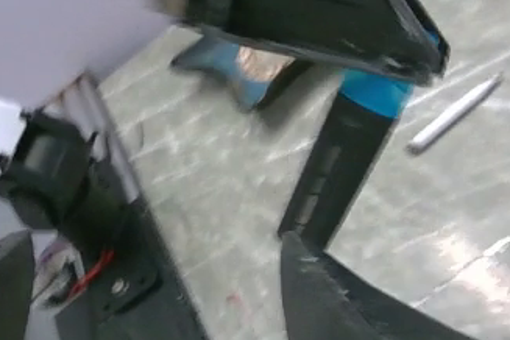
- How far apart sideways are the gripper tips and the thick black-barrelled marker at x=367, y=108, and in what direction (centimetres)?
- right 7.8 cm
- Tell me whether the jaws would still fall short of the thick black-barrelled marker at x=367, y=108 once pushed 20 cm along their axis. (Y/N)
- N
